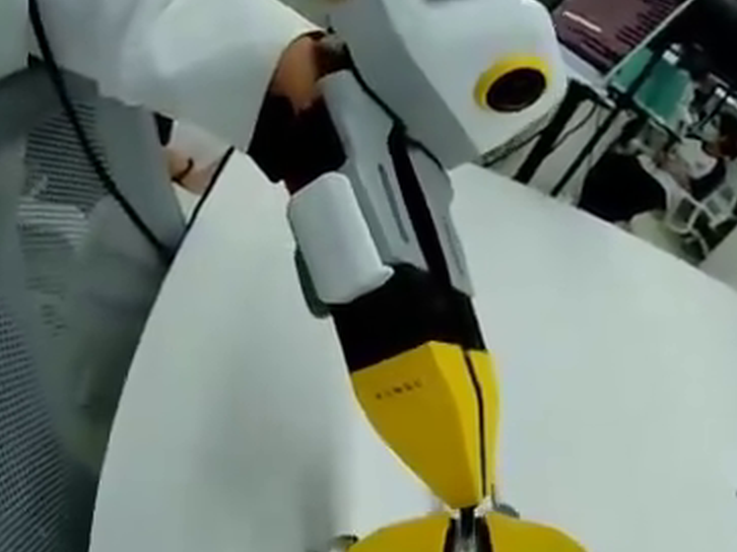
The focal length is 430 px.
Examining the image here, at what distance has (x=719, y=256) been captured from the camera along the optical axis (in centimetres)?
266.7

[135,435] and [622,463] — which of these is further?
[622,463]

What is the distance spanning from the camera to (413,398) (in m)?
0.10

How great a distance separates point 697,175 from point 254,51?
2.72 meters

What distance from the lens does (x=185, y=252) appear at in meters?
0.32

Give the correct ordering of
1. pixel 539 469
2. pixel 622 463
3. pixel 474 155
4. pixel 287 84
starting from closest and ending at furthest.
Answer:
pixel 287 84
pixel 474 155
pixel 539 469
pixel 622 463

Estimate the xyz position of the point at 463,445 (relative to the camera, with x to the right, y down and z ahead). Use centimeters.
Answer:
(2.3, 4.2, 9.9)

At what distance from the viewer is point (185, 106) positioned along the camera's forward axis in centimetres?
16.0

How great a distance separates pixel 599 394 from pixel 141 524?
0.38 meters

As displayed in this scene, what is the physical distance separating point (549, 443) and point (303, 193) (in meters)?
0.28

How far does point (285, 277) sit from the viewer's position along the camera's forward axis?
1.095 ft

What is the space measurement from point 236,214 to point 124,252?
0.12 metres

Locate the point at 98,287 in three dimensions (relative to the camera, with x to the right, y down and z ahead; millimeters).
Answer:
(-181, 2, 246)

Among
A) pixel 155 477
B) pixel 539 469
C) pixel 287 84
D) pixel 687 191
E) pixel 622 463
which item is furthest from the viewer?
pixel 687 191

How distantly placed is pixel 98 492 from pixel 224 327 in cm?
13.9

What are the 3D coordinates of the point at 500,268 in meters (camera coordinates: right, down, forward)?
(0.137, -0.009, 0.435)

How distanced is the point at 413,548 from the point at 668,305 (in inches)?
24.67

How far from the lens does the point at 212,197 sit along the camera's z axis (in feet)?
1.23

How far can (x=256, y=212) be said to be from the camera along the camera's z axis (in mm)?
377

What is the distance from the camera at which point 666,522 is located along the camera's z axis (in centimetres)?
25.9

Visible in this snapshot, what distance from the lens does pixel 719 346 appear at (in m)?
0.51

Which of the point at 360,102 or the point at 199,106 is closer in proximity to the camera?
the point at 360,102
